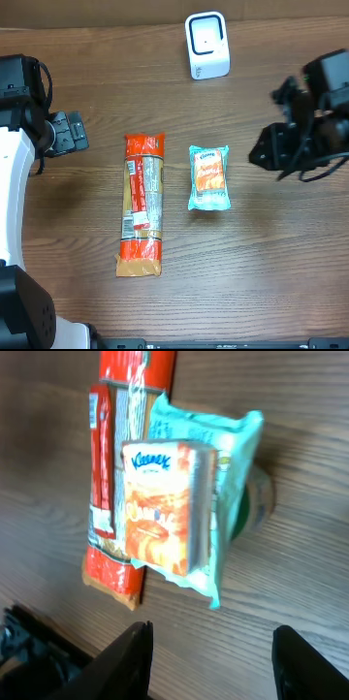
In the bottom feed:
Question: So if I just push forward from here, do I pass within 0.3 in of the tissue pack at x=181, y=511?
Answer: No.

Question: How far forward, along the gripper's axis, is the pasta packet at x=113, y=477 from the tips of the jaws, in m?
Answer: Roughly 0.248 m.

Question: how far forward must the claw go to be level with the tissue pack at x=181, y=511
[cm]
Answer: Roughly 8.4 cm.

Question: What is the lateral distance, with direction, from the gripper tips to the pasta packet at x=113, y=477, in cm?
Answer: Probably 10.5 cm to the left.

